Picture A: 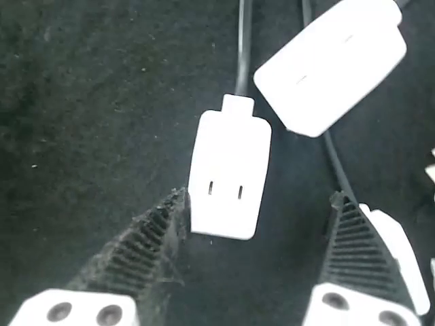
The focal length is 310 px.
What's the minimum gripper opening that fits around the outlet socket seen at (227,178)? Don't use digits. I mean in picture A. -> Three centimetres.
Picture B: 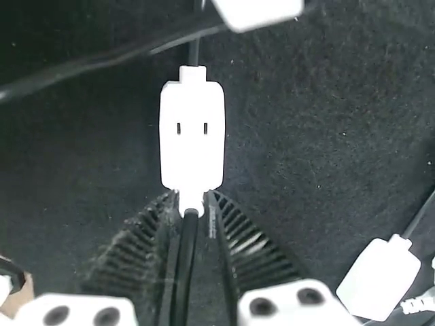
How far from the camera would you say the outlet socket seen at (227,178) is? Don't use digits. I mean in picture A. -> Twelve centimetres.
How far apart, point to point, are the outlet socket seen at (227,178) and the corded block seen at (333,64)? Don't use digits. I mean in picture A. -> Six centimetres.
